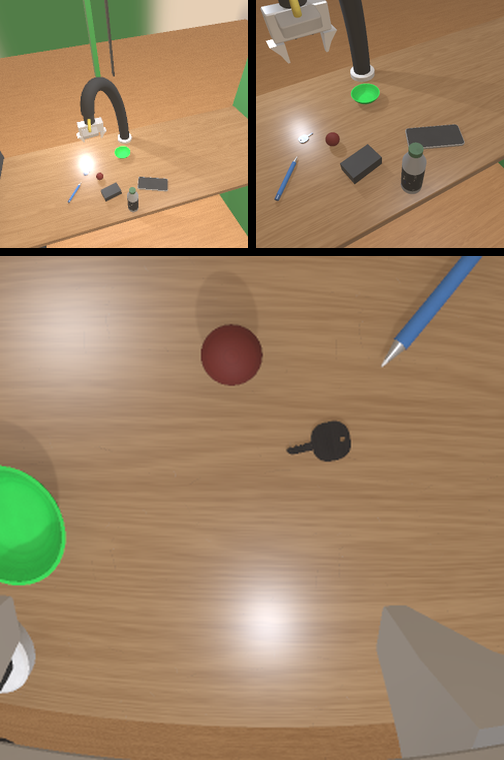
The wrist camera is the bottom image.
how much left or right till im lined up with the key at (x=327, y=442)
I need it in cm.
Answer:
From here, 7.0 cm right.
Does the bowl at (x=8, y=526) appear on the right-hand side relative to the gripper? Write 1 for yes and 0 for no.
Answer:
0
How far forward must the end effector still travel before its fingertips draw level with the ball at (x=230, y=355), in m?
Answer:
0.220 m ahead.
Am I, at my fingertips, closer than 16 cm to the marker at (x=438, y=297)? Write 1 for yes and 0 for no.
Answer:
0
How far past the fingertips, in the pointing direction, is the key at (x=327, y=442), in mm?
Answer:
The key at (x=327, y=442): 257 mm.
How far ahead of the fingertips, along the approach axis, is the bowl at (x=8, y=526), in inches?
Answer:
The bowl at (x=8, y=526): 9.9 in.
